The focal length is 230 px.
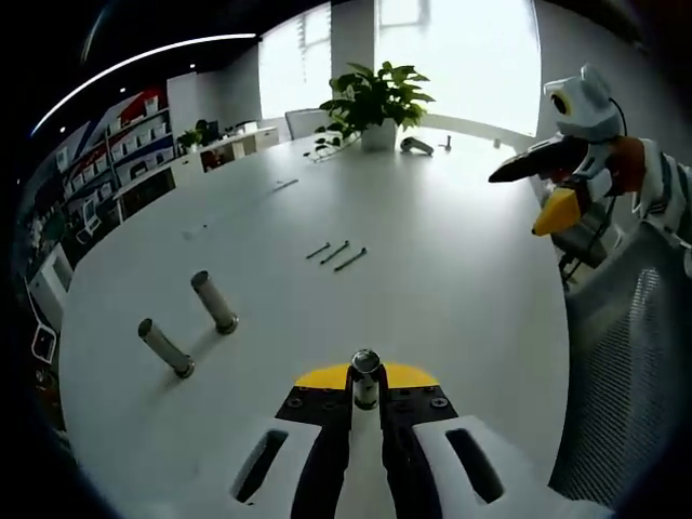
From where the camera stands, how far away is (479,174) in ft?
1.91

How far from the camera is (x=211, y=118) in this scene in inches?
136.85

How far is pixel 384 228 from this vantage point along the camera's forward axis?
33.2cm

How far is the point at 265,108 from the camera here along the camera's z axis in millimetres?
3121

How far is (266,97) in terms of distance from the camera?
9.759 ft

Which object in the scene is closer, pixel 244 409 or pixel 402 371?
pixel 402 371

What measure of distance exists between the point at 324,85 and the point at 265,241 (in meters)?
3.25

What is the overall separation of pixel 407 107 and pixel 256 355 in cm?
87.0

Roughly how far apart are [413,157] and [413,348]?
687mm

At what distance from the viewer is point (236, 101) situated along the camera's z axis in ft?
10.84

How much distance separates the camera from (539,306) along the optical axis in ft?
0.67

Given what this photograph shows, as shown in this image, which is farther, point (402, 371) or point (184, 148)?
point (184, 148)

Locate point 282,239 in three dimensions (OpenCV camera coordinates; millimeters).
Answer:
(-114, -37, 317)

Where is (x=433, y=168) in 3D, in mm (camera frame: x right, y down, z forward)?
(205, -279, 600)

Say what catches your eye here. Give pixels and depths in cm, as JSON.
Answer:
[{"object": "grey metal pin", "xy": [366, 363], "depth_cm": 10.7}]

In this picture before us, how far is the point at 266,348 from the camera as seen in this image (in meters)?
0.18

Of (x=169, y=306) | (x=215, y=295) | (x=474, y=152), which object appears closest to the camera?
(x=215, y=295)

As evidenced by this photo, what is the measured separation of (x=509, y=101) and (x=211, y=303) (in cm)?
260.2
